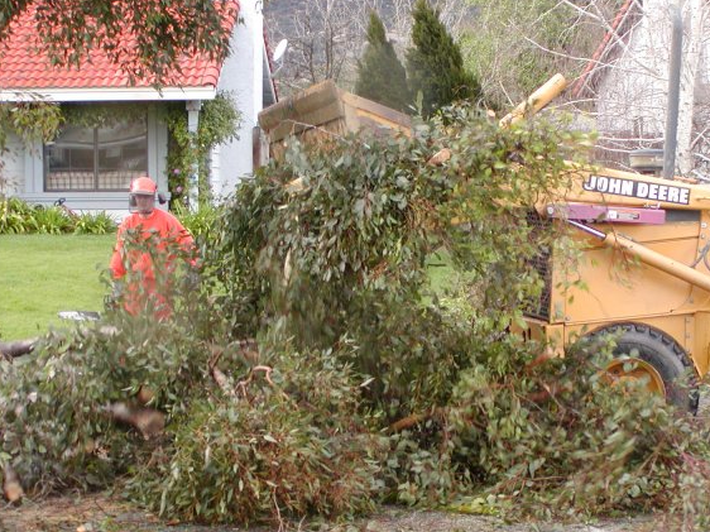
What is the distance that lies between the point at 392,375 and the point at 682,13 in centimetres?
861

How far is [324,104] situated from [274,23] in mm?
34870

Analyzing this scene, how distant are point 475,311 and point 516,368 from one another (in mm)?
413

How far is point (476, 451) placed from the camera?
6.46 m

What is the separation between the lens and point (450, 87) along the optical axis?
57.2 ft

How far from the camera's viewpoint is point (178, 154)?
71.2 ft

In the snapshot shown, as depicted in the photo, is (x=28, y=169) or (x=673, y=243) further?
(x=28, y=169)

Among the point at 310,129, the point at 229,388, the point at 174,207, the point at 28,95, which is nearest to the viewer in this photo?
the point at 229,388

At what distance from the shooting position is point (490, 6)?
2891 centimetres

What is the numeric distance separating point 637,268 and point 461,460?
2.06 meters

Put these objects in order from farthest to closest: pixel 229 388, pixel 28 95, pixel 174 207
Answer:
1. pixel 174 207
2. pixel 28 95
3. pixel 229 388

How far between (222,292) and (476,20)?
88.1 ft

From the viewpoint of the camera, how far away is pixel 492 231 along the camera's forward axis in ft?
20.1

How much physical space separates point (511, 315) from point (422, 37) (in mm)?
11937

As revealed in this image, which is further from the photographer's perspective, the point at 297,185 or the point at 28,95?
the point at 28,95

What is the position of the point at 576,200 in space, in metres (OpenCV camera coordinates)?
(1.41, -0.42, 7.48)

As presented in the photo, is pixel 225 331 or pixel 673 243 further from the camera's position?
pixel 673 243

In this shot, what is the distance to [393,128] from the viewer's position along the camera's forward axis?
6.75 meters

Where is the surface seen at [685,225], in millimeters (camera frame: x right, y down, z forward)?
(2231, -273, 7952)

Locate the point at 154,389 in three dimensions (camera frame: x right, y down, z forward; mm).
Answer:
(-1059, 655, 6212)

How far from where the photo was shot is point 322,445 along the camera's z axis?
5727 millimetres

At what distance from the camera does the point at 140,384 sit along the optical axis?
6.31 m

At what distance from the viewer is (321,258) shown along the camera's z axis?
6.11m
